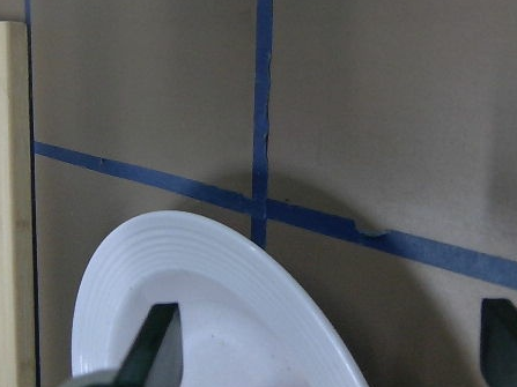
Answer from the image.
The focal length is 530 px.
Q1. In 3D, how far are the fingertips from the plate at 258,340? Round it.
A1. 0.10 m

